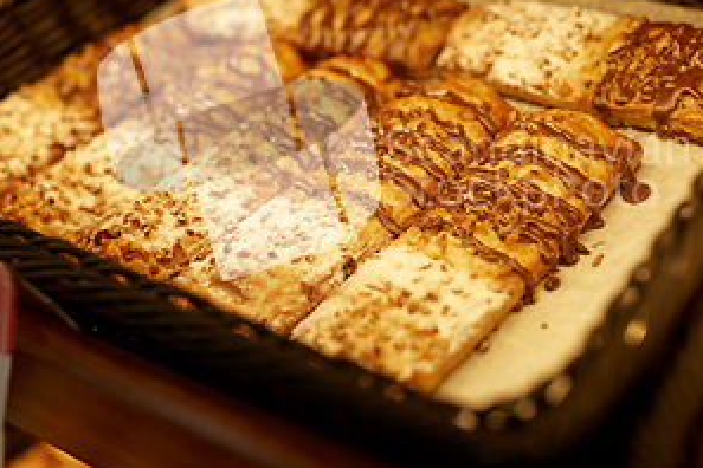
(1) How much distance lies between the pastry at column 469, row 237 and the glazed pastry at column 611, row 65, point to point?
Solution: Straight line: 4.6 inches.
